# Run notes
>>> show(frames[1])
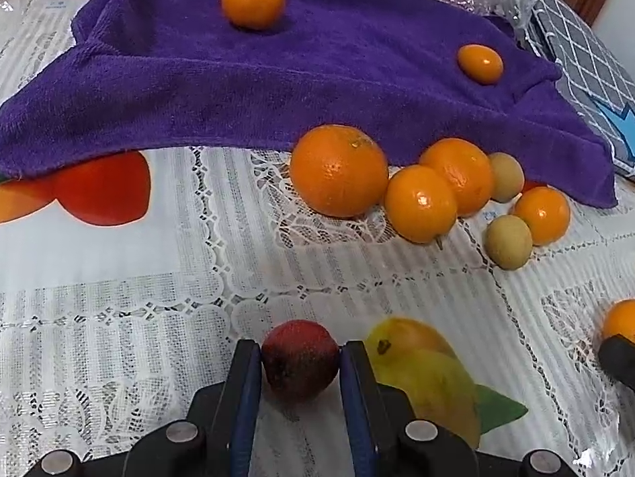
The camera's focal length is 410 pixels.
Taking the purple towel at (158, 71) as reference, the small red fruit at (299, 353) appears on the right side in the photo.
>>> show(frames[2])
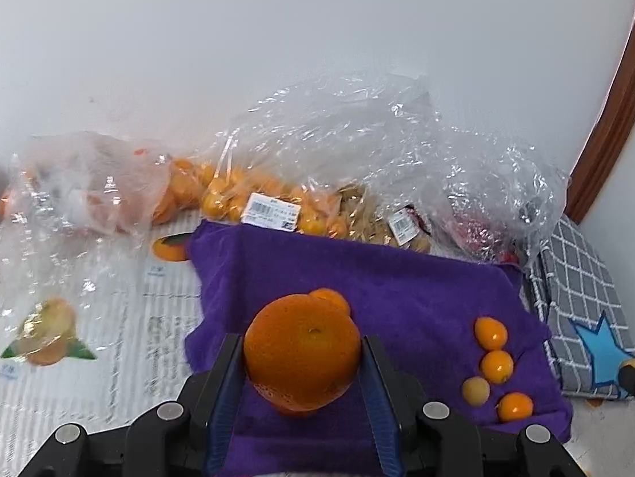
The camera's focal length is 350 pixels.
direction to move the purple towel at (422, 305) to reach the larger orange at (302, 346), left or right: left
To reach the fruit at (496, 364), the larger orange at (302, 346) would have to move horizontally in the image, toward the right.
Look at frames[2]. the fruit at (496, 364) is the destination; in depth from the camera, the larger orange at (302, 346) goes farther
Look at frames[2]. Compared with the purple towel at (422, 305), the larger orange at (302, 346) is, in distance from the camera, closer.
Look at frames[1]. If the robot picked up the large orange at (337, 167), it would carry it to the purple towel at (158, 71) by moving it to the left in the frame.
